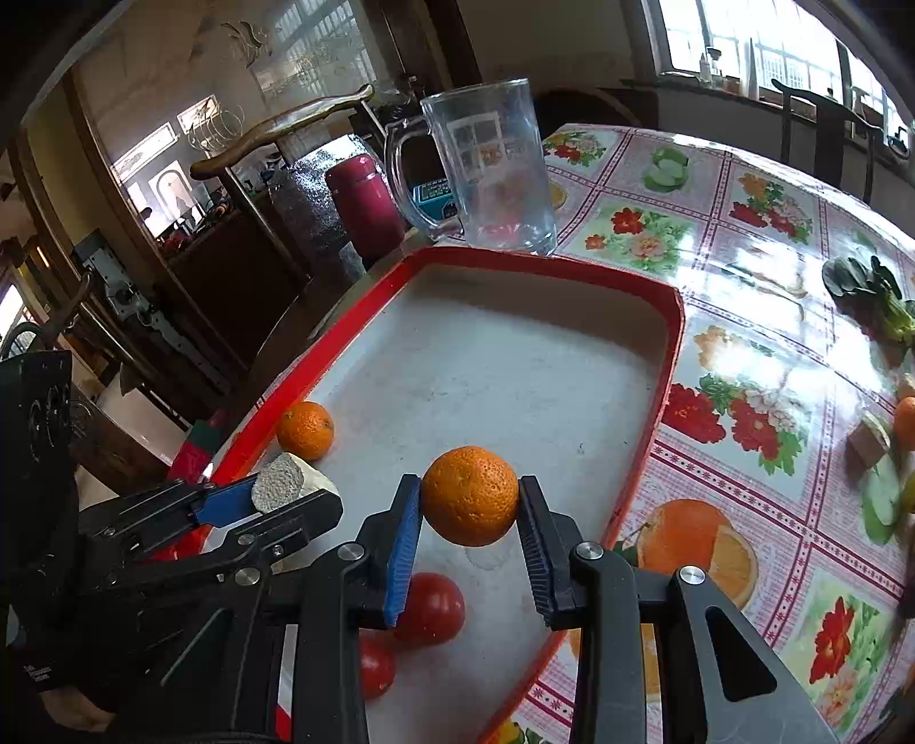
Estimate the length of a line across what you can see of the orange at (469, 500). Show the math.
True span ≈ 3.4 cm
Opposite edges: (469, 446), (469, 546)
Span in the image = 546 - 446 = 100 px
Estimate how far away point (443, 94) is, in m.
0.191
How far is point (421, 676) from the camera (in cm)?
11.4
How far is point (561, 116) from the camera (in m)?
1.201
